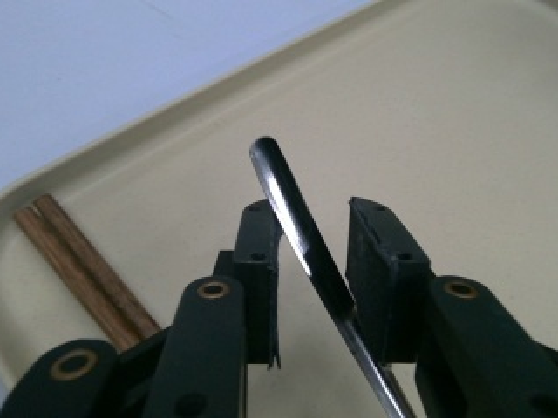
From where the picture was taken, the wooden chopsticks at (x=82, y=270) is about 4.9 in away.
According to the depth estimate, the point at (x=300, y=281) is 5.5 in from the camera.
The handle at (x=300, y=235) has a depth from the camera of 3.5 in.
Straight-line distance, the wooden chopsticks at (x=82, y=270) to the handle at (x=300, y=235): 3.2 in.
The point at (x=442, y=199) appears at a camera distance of 6.7 in.
